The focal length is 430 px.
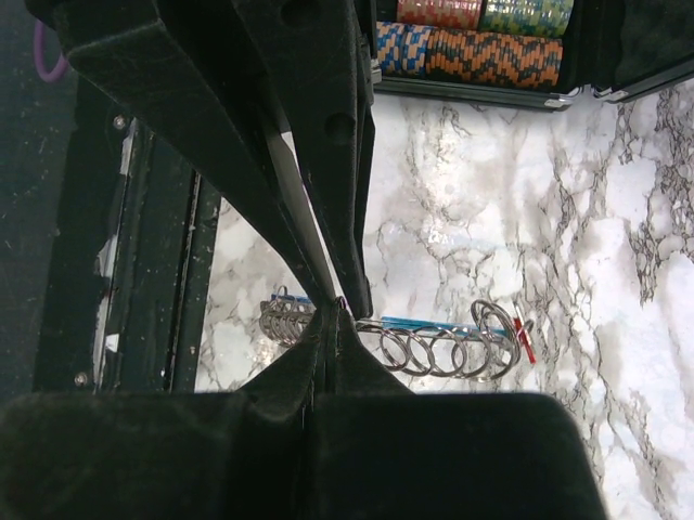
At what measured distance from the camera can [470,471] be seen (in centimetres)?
3.0

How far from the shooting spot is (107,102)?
0.401 metres

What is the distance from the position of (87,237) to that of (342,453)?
1.435ft

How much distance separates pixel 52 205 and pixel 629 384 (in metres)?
0.541

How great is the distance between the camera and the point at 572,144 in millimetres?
372

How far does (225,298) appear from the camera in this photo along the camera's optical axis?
1.253 ft

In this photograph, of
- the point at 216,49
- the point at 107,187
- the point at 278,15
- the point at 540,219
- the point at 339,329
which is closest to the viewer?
the point at 278,15

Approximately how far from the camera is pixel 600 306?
0.360 metres

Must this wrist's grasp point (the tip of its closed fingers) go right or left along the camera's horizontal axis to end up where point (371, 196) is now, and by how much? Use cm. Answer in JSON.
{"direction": "right", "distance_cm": 2.5}

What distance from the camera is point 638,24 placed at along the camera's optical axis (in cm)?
32.2

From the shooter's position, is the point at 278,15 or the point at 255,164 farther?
the point at 255,164

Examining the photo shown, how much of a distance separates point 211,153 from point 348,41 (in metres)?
0.044

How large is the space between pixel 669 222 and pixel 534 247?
0.117m

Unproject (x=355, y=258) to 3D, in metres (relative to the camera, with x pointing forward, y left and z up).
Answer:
(0.143, -0.002, 0.001)

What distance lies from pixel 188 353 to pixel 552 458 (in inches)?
15.60

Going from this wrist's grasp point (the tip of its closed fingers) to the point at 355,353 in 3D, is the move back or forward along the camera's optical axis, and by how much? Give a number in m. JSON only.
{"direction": "back", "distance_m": 0.046}

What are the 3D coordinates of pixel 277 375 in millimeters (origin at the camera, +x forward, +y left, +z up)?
(90, 15, -24)

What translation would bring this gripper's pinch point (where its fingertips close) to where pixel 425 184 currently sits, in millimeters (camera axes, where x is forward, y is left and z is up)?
(229, -73, 89)

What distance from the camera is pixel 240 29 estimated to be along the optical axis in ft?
0.322

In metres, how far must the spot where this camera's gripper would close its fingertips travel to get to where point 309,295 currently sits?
0.012

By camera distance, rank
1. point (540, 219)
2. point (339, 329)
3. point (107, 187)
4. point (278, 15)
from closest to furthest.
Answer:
point (278, 15) < point (339, 329) < point (540, 219) < point (107, 187)

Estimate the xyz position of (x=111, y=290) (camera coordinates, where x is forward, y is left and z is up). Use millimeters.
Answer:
(389, 220, -26)

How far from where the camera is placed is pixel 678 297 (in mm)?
356

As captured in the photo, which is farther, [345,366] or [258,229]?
[258,229]

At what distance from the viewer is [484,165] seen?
376 mm
